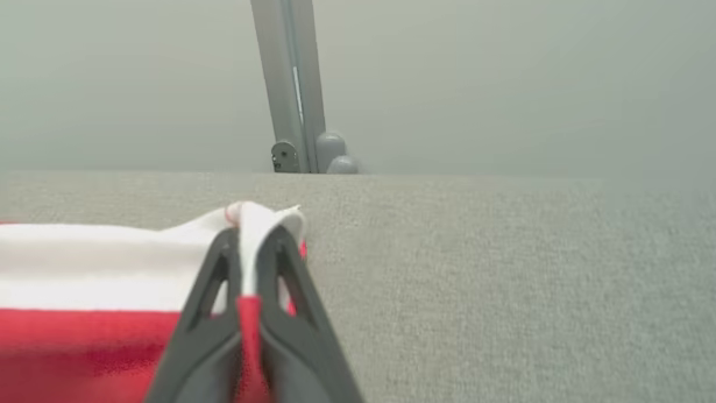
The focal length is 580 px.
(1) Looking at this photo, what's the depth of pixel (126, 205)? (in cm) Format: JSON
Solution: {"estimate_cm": 43.5}
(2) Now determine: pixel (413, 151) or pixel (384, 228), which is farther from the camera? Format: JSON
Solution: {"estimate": "pixel (413, 151)"}
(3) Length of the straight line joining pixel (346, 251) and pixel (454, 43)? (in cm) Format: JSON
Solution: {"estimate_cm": 42.1}
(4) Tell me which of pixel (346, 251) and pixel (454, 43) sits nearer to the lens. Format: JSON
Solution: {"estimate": "pixel (346, 251)"}
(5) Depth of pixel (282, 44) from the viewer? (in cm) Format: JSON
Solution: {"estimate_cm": 72.8}
